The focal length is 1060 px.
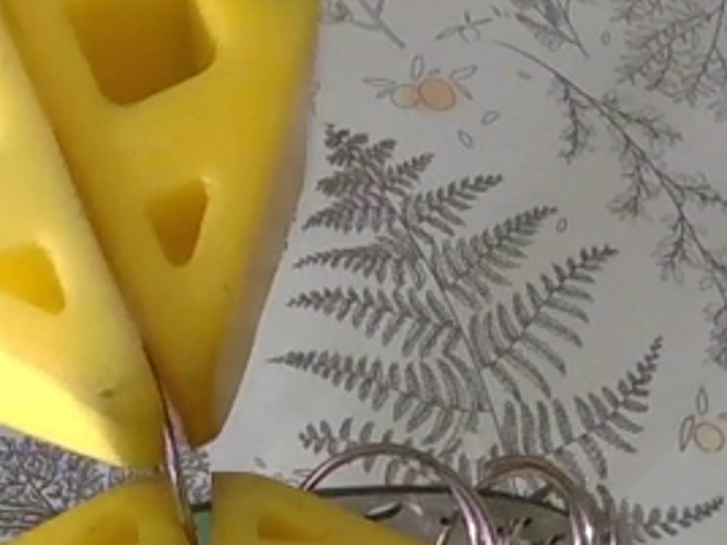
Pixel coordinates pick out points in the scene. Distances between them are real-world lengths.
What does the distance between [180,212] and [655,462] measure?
0.22m

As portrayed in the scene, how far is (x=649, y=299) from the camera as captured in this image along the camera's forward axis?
1.003ft

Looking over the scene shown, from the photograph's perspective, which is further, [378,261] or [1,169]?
[378,261]

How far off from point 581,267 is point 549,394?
0.04 meters

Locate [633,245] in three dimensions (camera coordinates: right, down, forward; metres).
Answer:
(0.075, -0.009, 0.316)

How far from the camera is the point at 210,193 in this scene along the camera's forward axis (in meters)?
0.08

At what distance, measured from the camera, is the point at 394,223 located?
12.28 inches

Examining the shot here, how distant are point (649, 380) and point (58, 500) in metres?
0.15

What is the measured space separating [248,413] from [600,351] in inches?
3.70

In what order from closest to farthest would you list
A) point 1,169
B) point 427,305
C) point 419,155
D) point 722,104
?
point 1,169
point 427,305
point 419,155
point 722,104

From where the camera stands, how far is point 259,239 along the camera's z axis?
82 mm

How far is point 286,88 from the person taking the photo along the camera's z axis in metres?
0.08

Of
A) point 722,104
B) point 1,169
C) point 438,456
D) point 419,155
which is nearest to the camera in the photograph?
point 1,169

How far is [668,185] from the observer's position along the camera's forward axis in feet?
1.08

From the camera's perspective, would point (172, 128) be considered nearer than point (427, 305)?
Yes

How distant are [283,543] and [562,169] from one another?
0.855ft

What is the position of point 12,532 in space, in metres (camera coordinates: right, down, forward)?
(-0.084, 0.062, 0.253)

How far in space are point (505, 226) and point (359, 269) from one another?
0.149 feet

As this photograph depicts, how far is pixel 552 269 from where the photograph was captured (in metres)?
0.31

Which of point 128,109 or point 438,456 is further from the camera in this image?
point 438,456

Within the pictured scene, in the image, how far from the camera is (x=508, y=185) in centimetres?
32.3

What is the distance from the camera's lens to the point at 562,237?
314 millimetres

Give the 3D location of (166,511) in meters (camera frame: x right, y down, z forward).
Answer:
(-0.015, 0.019, 0.084)
